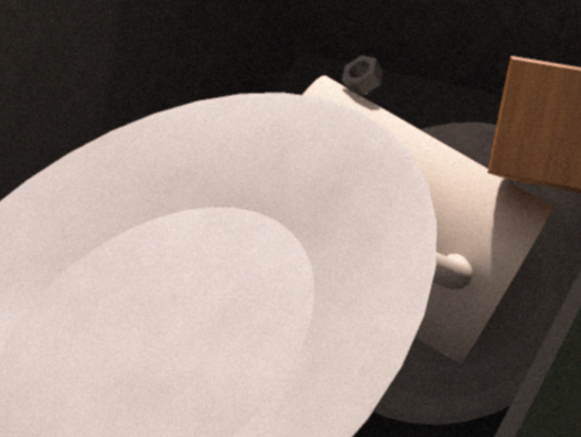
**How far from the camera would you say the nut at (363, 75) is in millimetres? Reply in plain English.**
The nut at (363, 75) has a depth from the camera of 530 mm.

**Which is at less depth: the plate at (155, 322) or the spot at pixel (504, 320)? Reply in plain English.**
Weighing the plate at (155, 322) against the spot at pixel (504, 320) for camera distance, the nearer is the plate at (155, 322).

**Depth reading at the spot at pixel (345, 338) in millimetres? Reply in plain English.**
In this image, the depth of the spot at pixel (345, 338) is roughly 425 mm.

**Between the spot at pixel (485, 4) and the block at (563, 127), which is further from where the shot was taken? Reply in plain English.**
Between the block at (563, 127) and the spot at pixel (485, 4), the object deeper in the scene is the spot at pixel (485, 4).

